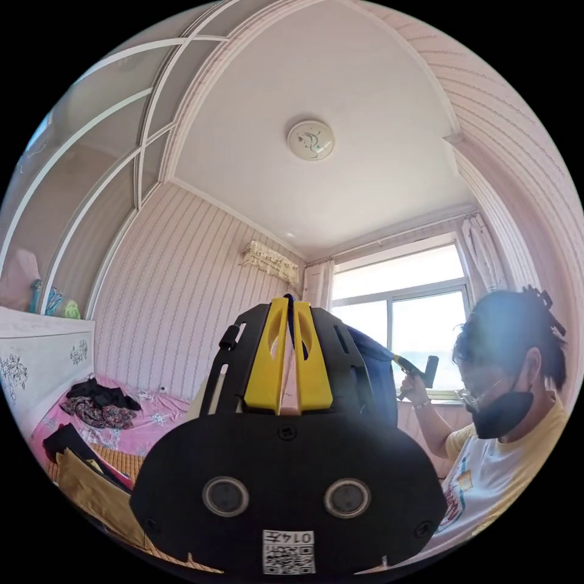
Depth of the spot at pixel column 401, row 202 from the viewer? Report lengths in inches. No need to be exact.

That's 72 in.

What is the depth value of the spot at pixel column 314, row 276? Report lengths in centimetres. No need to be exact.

Maybe 328 cm.

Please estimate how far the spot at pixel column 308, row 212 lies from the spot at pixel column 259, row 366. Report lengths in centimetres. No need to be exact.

Straight line: 265 cm.

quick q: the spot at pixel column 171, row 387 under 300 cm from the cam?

yes

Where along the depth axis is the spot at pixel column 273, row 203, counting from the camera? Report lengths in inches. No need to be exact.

90 in, roughly.

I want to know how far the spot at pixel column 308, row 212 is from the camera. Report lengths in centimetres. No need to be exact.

237 cm from the camera.

